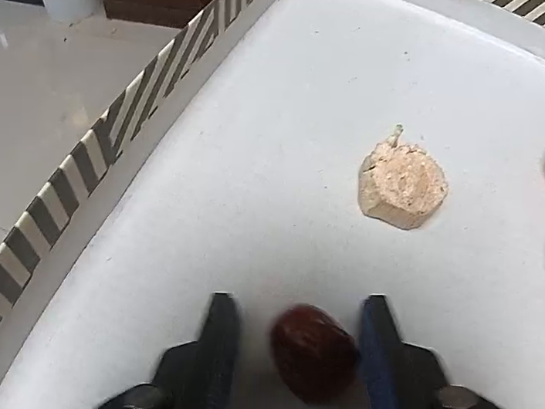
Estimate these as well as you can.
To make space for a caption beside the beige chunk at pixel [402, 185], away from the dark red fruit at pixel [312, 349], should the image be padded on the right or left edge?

right

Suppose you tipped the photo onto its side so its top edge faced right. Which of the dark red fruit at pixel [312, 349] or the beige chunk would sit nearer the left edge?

the dark red fruit

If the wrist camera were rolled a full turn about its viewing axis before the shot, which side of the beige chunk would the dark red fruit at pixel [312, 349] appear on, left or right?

left

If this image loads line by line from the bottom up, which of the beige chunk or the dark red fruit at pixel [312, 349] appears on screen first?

the dark red fruit

